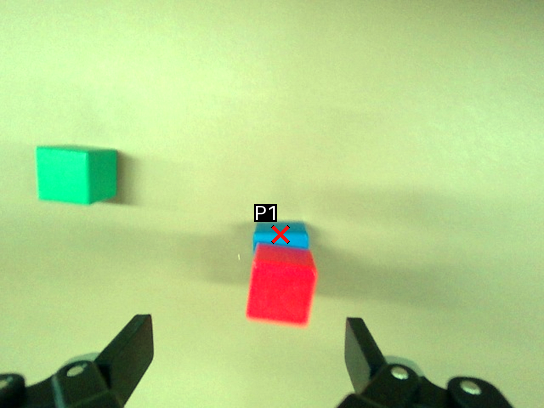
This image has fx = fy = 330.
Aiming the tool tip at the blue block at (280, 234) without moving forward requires 0.7 inches to the right and 0.7 inches up.
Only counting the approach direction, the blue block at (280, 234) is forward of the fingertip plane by 5.5 inches.
